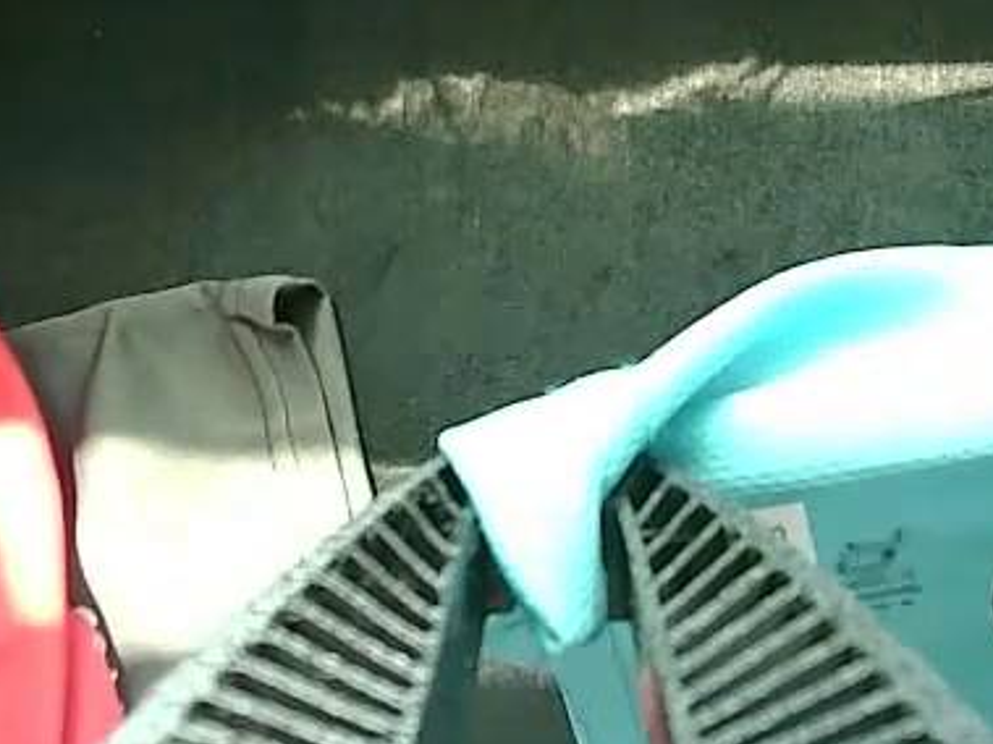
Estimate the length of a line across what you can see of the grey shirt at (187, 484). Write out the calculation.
Actual size ≈ 7.3 cm
Edge pixels: (74, 515), (361, 439)
Size in the image = √((361 - 74)² + (515 - 439)²) = 297 px
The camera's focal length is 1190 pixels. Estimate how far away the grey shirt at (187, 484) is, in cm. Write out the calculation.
Depth = focal length × actual size / size in the image = 1190 × 7.3 / 297 = 29.2 cm
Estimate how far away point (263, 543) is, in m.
0.301
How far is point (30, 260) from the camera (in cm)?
34.1
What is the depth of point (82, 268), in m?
0.341
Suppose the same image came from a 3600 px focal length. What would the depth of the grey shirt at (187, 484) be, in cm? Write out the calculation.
Depth = focal length × actual size / size in the image = 3600 × 7.3 / 297 = 88.5 cm
